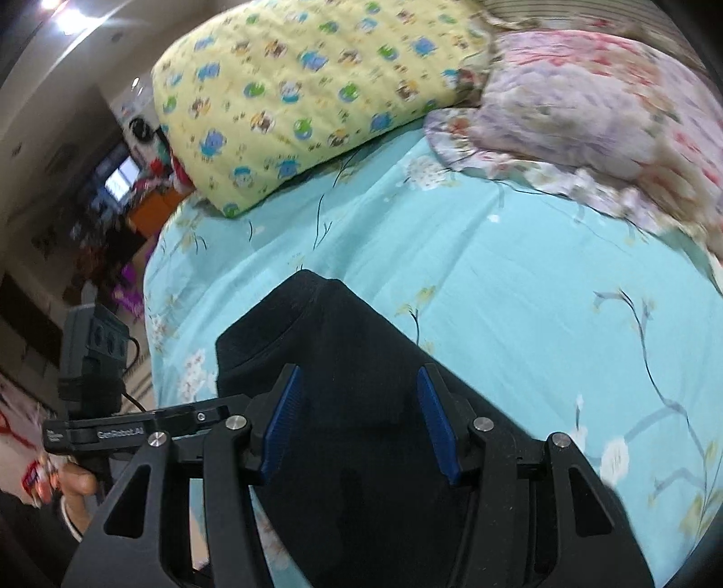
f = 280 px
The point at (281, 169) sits 32 cm from the camera.
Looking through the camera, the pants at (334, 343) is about 18 cm away.
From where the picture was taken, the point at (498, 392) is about 15 cm away.
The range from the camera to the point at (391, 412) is 15 cm.
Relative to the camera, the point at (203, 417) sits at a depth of 15 cm.
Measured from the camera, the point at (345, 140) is 32 cm away.
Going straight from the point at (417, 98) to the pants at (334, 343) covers 32 cm.
